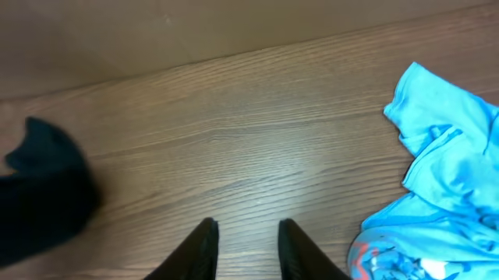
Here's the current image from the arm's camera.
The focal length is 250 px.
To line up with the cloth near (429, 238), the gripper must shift right.
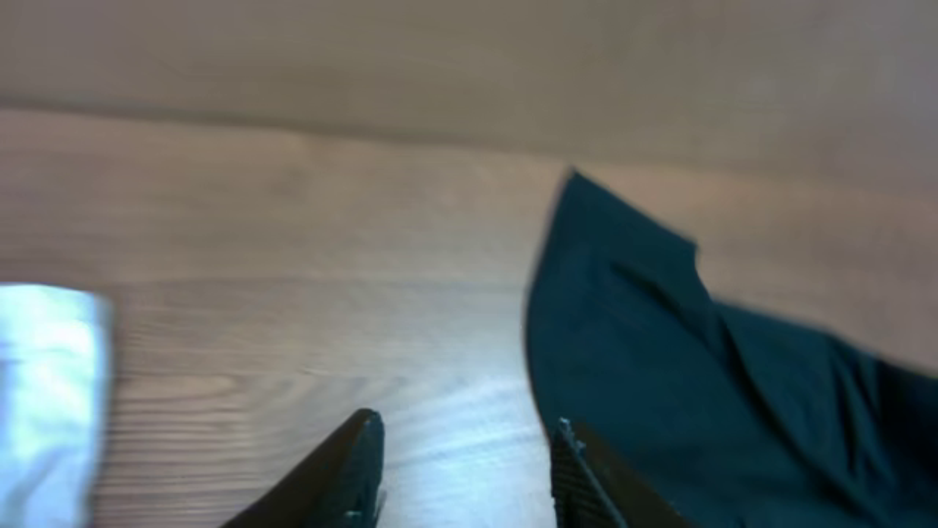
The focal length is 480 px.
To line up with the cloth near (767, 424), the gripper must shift right.
